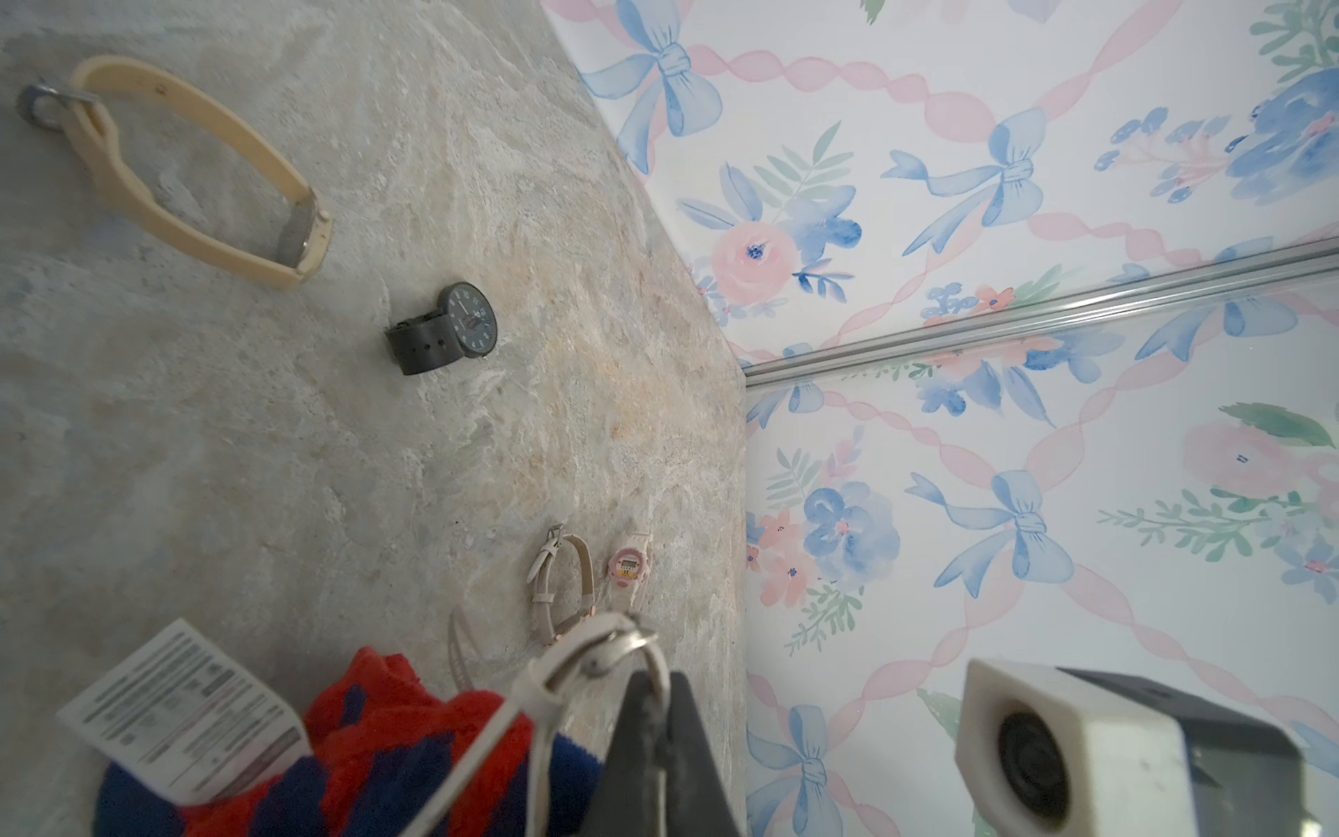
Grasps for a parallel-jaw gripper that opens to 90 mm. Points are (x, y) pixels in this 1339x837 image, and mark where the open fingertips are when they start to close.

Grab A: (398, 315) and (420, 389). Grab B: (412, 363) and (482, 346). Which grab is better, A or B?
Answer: A

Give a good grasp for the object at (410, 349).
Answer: [[384, 304], [424, 395]]

